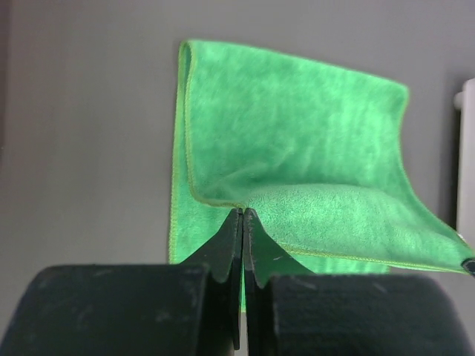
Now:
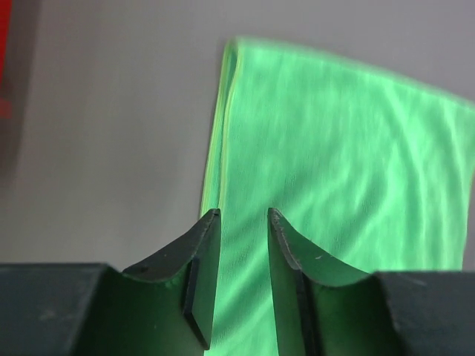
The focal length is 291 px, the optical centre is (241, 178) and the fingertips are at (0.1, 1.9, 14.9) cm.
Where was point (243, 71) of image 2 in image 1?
[197, 63]
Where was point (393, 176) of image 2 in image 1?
[332, 143]
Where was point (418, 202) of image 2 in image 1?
[355, 161]
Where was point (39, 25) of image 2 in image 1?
[11, 25]
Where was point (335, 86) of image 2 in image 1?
[276, 72]
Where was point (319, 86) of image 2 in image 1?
[262, 73]
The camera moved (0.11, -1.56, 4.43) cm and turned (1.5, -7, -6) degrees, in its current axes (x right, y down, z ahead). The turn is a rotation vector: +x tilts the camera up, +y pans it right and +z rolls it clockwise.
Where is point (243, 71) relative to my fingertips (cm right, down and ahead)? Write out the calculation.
Match in image 1: (197, 63)
Lens distortion: small
Without the rotation = (197, 63) rotated by (-1.5, 7, 6) degrees = (245, 71)
Disparity in x = 245 - 243 = 2 px, too small to triangulate
Depth ≈ 23.8 cm
Right of the camera = (x - centre x) · depth / focal length = (243 - 241) · 23.8 / 291 = 0.2 cm
Down from the camera = (y - centre y) · depth / focal length = (71 - 178) · 23.8 / 291 = -8.8 cm
Offset = (right, down, depth) - fingertips = (0.2, -8.8, 23.8) - (0.1, 1.9, 14.9) = (0.1, -10.7, 8.9) cm
Between the fingers? no
